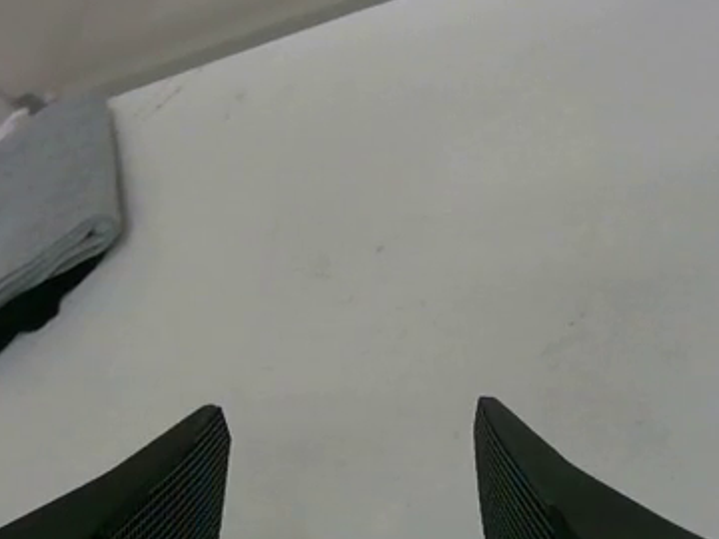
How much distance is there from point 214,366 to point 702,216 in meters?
0.306

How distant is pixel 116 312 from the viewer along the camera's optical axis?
603 millimetres

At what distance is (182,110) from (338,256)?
259 millimetres

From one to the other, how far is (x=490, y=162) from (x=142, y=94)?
39.8 centimetres

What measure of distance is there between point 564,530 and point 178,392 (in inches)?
18.24

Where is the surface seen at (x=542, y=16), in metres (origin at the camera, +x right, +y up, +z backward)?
(0.109, 0.150, -0.473)

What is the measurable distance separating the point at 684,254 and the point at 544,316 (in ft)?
0.232

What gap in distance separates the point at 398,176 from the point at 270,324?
122 mm

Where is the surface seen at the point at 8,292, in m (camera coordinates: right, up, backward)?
(-0.286, -0.019, -0.644)

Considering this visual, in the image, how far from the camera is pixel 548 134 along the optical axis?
43.2 cm

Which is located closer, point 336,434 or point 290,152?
point 336,434

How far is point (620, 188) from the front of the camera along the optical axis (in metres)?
0.391

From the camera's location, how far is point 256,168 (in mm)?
574

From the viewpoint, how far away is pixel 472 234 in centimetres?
43.4

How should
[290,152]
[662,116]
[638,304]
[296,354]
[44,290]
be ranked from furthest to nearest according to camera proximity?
[44,290]
[290,152]
[296,354]
[662,116]
[638,304]

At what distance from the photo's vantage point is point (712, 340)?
0.332 m

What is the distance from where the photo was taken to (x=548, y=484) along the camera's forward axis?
99 mm

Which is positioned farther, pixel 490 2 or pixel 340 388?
pixel 490 2

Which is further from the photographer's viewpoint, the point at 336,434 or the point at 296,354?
the point at 296,354

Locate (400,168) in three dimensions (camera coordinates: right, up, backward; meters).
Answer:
(0.025, 0.062, -0.489)

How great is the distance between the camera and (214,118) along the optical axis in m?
0.637

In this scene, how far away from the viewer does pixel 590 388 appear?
0.354 m

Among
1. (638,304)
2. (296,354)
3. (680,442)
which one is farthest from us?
(296,354)
